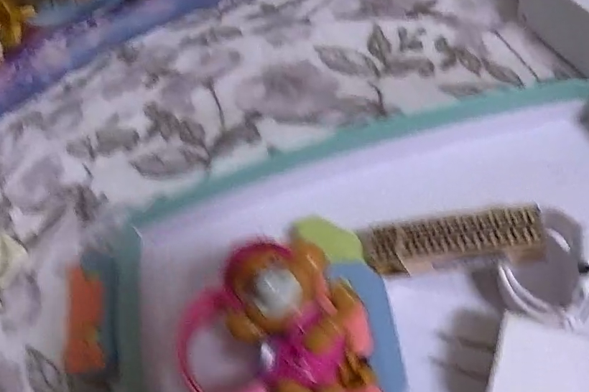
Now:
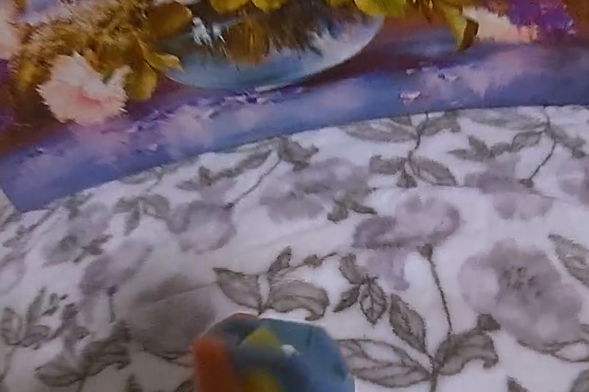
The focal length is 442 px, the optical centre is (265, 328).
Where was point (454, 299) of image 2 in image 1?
[228, 108]
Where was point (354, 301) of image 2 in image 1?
[155, 130]
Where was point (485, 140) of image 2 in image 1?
[274, 2]
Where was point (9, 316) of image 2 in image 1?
out of view
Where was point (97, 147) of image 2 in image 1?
out of view
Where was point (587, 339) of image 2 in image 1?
[342, 107]
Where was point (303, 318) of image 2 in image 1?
[121, 151]
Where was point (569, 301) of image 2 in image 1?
[326, 85]
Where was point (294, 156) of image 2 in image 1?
[127, 55]
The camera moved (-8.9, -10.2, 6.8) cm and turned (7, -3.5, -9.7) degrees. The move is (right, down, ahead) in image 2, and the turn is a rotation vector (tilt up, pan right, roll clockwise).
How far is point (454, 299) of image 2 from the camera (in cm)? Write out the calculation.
In image 1: (228, 108)
Lens distortion: too large to triangulate
Depth: about 22.7 cm
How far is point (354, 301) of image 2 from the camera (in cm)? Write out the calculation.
In image 1: (155, 130)
Lens distortion: too large to triangulate
Depth: about 24.6 cm
